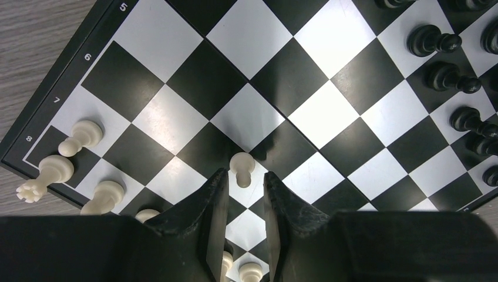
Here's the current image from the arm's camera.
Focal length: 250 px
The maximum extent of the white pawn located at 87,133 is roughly 2 cm.
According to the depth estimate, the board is 14 cm from the camera.
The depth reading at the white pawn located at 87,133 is 14 cm.
